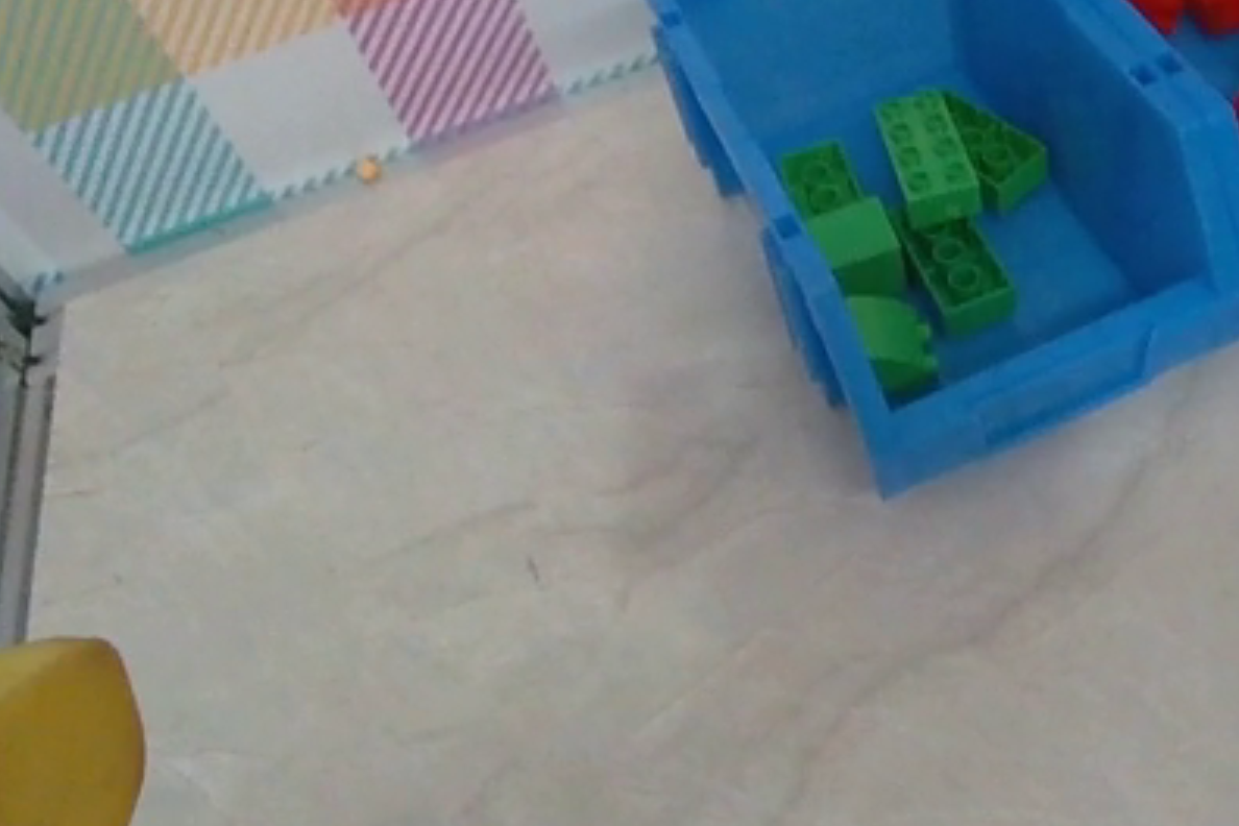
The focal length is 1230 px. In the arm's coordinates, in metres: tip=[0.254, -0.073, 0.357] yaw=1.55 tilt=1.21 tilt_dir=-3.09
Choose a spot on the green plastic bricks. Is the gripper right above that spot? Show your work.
Green plastic bricks: pixel (908, 220)
Going straight down, the gripper lands: below the image
Error right in the image ≈ 0.015 m
Error up in the image ≈ 0.329 m
Image right, in the arm's axes = (cos(yaw), sin(yaw)) = (cos(1.55), sin(1.55)) = (0.021, 1.000)
Image up, in the arm's axes = (-sin(yaw), cos(yaw)) = (-1.000, 0.021)
Move = error right * image right + error up * image up = 0.015 * (0.021, 1.000) + 0.329 * (-1.000, 0.021) = (-0.329, 0.022) m
New position = tip + move = (0.254, -0.073) + (-0.329, 0.022) = (-0.075, -0.051) m
Distance to move = sqrt((-0.329)^2 + 0.022^2) = 0.330 m
Lined up (within 0.02 m)? 0.330 >= 0.02, so no
